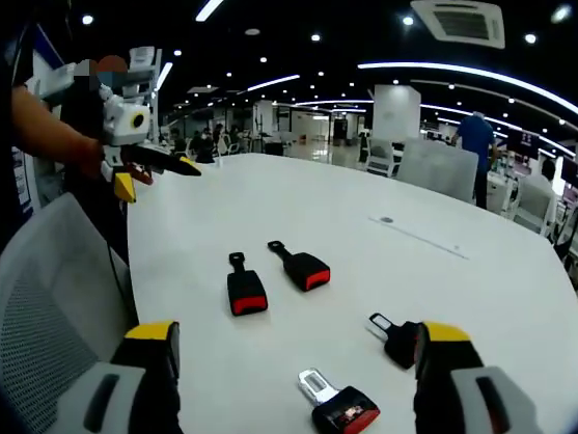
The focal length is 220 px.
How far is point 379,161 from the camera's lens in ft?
8.852

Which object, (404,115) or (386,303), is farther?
(404,115)

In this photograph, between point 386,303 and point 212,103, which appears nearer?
point 386,303

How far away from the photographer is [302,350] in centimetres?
21.7

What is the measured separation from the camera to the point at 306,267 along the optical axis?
1.057 ft

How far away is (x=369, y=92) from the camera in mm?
4732

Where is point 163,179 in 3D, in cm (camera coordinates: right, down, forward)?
(-66.7, -21.0, 102.5)

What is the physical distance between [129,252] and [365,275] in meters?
0.483

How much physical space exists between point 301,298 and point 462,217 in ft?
2.263

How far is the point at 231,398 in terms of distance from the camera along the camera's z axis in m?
0.156

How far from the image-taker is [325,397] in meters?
0.156

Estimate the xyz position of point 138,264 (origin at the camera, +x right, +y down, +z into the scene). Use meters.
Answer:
(-0.296, 0.089, 0.351)

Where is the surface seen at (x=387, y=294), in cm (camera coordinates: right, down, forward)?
(15.3, 11.8, 30.0)

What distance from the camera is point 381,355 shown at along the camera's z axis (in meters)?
0.202

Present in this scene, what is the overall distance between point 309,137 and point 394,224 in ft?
19.023

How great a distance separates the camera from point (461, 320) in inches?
8.95

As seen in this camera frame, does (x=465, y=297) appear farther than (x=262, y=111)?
No

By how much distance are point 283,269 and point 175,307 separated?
7.35 inches

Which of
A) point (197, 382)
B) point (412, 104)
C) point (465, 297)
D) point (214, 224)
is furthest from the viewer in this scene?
point (412, 104)

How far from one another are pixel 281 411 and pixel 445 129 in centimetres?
731.1

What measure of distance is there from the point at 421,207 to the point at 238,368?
744 mm

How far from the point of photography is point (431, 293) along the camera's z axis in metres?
0.292

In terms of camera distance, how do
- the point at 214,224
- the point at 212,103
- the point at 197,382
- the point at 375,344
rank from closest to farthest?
the point at 197,382 < the point at 375,344 < the point at 214,224 < the point at 212,103
